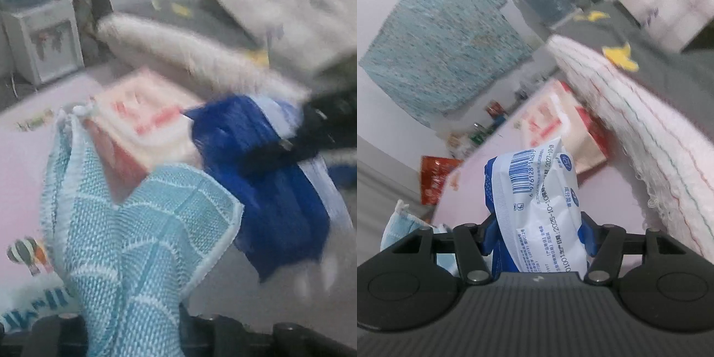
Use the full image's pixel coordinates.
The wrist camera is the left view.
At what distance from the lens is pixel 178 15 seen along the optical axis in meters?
0.531

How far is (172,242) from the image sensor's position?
0.439 feet

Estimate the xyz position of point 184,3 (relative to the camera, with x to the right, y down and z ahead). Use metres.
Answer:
(0.018, -0.307, 0.594)

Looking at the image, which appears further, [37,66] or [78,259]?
[37,66]

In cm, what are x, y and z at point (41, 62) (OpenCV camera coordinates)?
(-58.4, -52.3, 148.7)

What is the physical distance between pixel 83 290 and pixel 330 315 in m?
0.224

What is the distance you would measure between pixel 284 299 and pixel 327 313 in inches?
1.45

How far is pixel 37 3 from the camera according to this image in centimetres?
133.6

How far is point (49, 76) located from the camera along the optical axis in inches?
60.89

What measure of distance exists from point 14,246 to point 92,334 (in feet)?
0.854

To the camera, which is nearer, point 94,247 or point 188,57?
point 94,247

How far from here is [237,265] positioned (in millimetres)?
297

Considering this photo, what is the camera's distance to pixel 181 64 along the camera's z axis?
43.1cm

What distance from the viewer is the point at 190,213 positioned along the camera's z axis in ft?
0.501

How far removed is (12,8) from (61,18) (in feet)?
0.728

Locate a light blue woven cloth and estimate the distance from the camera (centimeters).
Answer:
(133, 253), 12.4 centimeters

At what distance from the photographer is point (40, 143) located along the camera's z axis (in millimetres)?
437

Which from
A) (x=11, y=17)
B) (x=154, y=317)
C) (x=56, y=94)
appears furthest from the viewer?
(x=11, y=17)
